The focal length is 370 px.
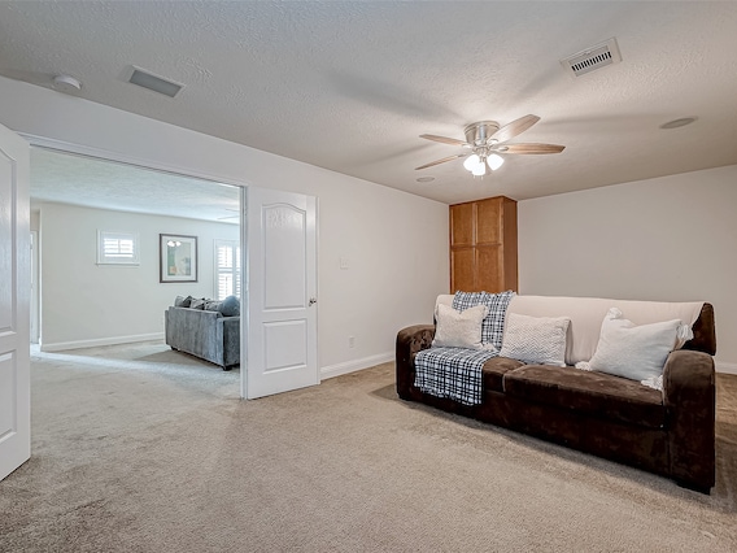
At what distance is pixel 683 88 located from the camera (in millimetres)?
2461

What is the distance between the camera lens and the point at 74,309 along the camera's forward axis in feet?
20.2

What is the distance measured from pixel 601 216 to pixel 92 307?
815cm

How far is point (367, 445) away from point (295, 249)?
2032 mm

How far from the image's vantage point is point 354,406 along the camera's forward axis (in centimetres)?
324

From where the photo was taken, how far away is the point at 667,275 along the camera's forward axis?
4.68 m

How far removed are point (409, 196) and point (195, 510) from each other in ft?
14.6

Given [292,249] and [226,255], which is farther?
[226,255]

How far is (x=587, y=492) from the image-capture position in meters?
1.96

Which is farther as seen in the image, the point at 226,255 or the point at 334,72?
the point at 226,255

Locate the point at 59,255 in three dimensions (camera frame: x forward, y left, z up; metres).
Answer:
(6.06, 5.12, 0.36)

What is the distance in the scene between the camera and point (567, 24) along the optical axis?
72.4 inches

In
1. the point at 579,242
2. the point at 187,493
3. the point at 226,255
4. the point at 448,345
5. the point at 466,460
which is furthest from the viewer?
the point at 226,255

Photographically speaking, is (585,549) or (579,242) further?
(579,242)

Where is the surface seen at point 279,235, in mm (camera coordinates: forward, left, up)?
(3651, 878, 403)

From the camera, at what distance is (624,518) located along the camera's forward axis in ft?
5.75

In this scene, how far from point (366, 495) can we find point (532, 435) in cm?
134

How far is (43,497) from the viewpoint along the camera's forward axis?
6.17ft

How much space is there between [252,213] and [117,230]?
4.72 metres

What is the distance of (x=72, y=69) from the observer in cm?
218

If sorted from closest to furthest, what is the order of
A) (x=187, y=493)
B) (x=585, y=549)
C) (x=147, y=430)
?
(x=585, y=549) < (x=187, y=493) < (x=147, y=430)

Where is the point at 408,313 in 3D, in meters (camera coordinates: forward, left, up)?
(5.34, -0.56, -0.53)

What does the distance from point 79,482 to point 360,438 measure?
1.65 metres
